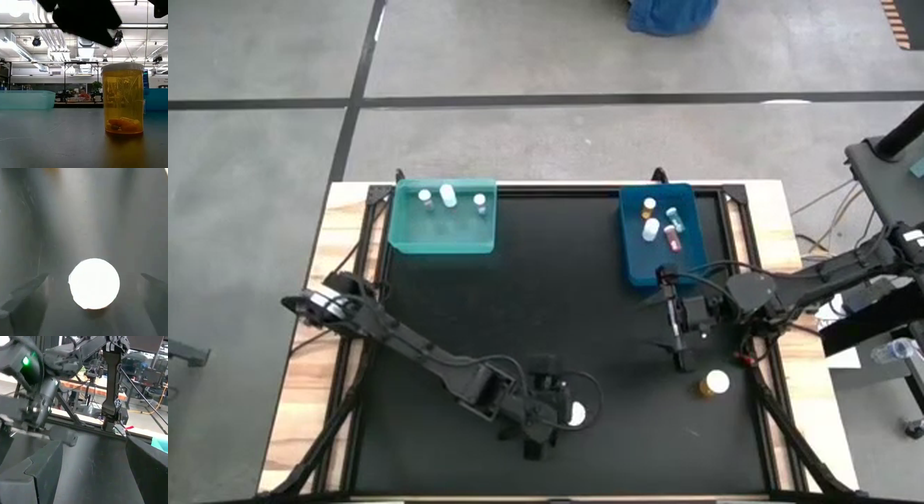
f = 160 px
**Based on this photo, what's the distance between the white cap near column 94, row 282 and the point at column 63, row 302, in millimetres?**
~74 mm

**Based on this photo, what's the distance between the point at column 92, row 230 and the point at column 60, row 320, in millimetres?**
~131 mm

**Based on this photo, what's the distance between the point at column 165, row 251 and the point at column 112, row 251, in millimetres?**
~73 mm

**Based on this photo, what's the distance between the point at column 65, row 224 and the point at column 64, row 318, in millimetres?**
~135 mm

**Depth reading at the white cap near column 94, row 282, in millimetres?**
~148 mm

**Please compare the point at column 60, row 320 and the point at column 92, row 230 and say which is nearer to the camera.**
The point at column 60, row 320

